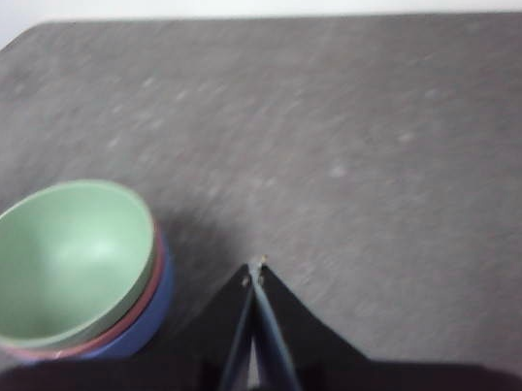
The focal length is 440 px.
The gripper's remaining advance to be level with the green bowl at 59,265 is 25 centimeters.
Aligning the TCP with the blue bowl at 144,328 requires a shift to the left.
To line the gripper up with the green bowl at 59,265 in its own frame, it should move 19 centimeters left and 15 centimeters down.
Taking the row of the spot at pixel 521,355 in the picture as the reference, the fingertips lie above it.
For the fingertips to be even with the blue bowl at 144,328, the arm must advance 18 centimeters.
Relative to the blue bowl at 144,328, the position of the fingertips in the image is higher.
